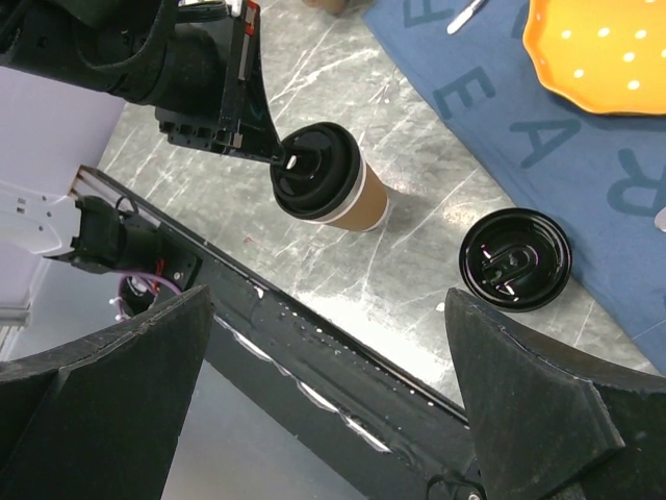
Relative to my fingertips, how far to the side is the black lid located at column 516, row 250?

15.6 cm to the right.

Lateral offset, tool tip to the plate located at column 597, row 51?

23.6 cm to the right.

